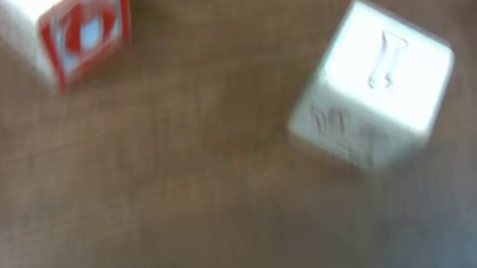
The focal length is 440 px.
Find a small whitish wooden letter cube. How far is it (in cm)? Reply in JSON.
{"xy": [366, 110], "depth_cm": 10.9}
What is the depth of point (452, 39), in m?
0.16
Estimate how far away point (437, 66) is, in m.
0.11
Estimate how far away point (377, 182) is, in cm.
13.6
